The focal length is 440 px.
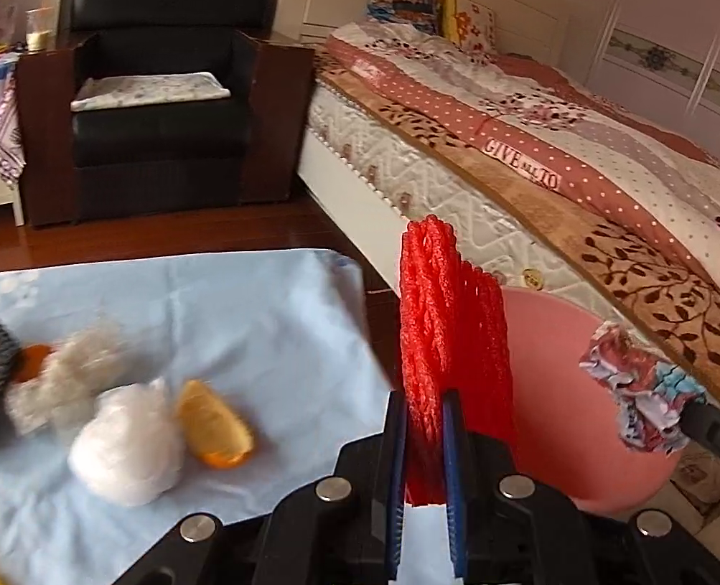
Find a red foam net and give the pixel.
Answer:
(449,338)

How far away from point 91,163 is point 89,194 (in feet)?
0.342

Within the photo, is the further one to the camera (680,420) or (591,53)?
(591,53)

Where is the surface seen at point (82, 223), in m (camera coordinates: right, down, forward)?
(-0.893, -0.213, 1.198)

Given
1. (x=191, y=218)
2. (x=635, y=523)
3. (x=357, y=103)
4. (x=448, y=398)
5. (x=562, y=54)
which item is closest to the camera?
(x=635, y=523)

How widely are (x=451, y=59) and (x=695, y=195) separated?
41.84 inches

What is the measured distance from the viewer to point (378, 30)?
55.53 inches

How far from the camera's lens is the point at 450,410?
0.105m

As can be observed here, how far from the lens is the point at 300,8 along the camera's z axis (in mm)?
1586

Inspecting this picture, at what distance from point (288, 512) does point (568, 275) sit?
2.156 ft

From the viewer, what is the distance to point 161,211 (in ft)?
4.229

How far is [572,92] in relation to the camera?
1737 millimetres

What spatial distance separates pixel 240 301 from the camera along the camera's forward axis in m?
0.354

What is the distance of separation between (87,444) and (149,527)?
56 millimetres

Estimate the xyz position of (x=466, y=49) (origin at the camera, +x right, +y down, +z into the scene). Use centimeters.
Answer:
(46.7, -115.1, 181.8)

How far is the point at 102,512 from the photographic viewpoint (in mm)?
196

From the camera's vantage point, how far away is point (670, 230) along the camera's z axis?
546 millimetres

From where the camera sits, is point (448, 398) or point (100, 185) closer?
point (448, 398)

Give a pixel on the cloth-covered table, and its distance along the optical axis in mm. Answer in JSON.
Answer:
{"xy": [255, 310], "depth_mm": 349}
